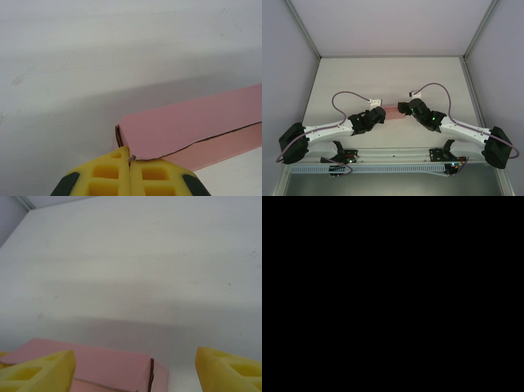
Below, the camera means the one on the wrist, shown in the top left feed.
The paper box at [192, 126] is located 0.042 m from the end effector's fingertips.
